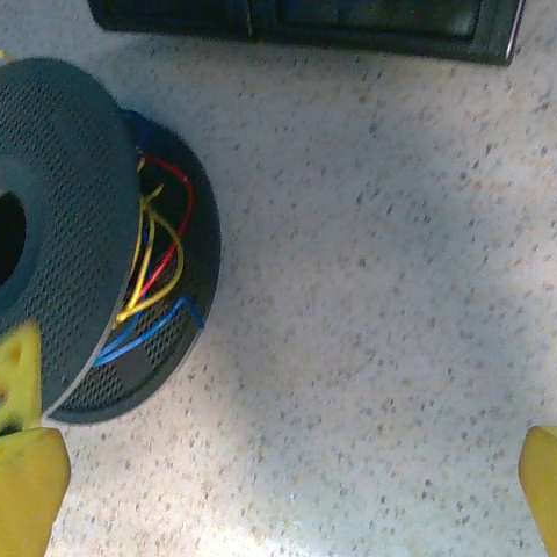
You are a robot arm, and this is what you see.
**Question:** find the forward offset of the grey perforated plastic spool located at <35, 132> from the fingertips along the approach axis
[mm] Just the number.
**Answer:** 168

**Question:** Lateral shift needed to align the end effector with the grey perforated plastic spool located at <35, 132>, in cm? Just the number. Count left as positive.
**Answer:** 13

